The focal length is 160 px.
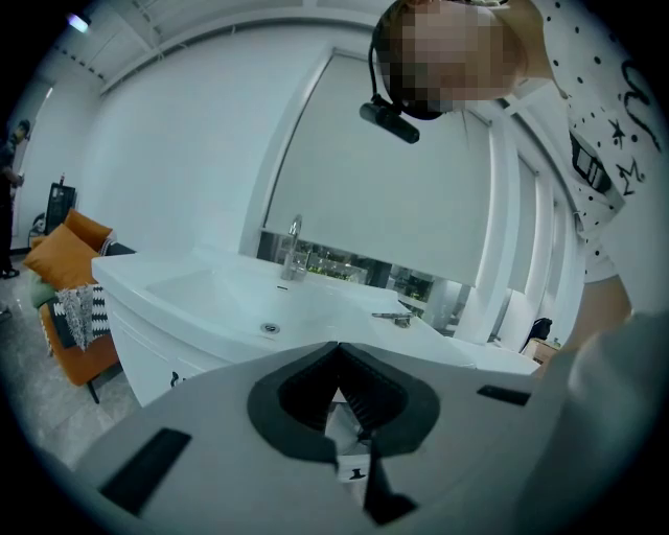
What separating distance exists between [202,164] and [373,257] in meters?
1.04

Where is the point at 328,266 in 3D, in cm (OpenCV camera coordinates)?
(-4.0, 1.4, 121.0)

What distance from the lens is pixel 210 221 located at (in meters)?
0.63

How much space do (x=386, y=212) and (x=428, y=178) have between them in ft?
1.27

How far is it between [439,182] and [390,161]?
14.21 inches

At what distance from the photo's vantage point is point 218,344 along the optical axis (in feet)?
0.66

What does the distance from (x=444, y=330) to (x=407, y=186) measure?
132.9 cm

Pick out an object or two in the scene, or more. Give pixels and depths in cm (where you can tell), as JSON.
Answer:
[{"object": "white sink", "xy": [208, 288], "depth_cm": 47.4}, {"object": "tap", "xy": [295, 241], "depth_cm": 60.0}, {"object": "orange chair", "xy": [86, 364]}]

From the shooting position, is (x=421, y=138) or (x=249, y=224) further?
(x=421, y=138)

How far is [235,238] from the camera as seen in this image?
650 mm

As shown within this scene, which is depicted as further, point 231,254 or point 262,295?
point 231,254

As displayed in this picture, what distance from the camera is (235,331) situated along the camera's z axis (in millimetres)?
215

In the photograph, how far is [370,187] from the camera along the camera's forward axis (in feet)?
2.69

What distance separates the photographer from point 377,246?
2.845 ft

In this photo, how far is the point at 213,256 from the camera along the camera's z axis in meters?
0.61

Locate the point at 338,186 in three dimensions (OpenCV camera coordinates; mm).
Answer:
(23, -427, 807)

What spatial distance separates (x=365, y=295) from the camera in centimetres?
68.2

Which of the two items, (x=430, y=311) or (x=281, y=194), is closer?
(x=281, y=194)
